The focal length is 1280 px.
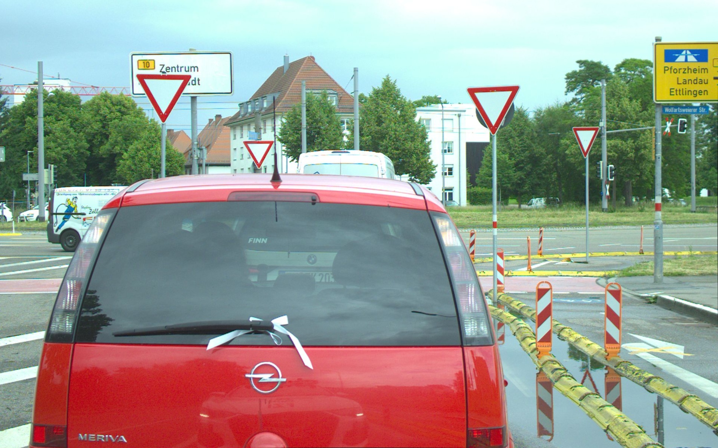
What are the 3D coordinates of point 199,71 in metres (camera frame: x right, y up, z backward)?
(-2.84, 2.67, -23.12)

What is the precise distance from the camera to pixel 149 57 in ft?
75.6

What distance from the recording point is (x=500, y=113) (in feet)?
62.9

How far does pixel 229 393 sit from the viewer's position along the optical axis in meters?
3.93

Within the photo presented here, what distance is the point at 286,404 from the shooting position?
385 cm

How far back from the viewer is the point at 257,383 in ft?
12.7

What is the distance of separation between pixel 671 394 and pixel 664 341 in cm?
443

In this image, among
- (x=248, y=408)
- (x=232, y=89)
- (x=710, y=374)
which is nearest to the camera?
(x=248, y=408)

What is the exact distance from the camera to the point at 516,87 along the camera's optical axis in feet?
62.6

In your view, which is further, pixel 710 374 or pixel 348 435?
pixel 710 374

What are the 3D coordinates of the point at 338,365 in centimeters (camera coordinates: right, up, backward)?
(-5, -44, -388)

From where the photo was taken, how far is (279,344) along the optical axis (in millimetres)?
3919

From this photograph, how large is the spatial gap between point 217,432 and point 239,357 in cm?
24

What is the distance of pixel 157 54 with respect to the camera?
23.1m

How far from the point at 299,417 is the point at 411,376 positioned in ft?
1.21

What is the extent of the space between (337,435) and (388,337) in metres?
0.35

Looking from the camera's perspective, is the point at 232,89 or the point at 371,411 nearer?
the point at 371,411

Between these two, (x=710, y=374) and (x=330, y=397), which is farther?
(x=710, y=374)

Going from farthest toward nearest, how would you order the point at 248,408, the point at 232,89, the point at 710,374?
the point at 232,89, the point at 710,374, the point at 248,408

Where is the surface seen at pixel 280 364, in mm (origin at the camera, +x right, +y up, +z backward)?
(-234, -443, -3928)

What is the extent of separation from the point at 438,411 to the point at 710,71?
2047 centimetres

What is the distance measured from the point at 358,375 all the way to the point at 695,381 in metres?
8.06

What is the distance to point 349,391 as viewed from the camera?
12.9 feet
